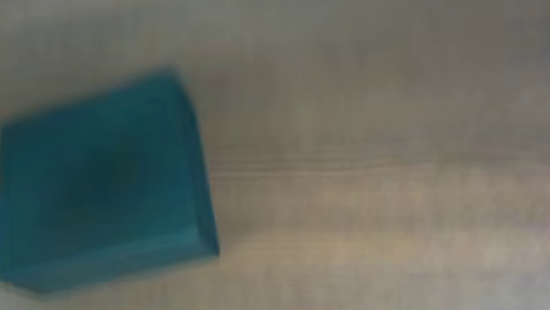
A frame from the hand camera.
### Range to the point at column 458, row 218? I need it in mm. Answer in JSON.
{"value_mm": 484}

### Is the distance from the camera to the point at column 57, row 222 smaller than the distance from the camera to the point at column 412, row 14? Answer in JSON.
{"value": true}

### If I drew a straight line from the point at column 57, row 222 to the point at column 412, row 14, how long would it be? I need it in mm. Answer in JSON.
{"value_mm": 438}

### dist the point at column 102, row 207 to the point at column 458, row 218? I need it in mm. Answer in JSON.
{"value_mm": 328}

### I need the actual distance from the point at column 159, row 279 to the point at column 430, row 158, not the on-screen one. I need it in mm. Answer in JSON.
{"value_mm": 295}

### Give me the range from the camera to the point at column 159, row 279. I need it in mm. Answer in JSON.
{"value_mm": 498}

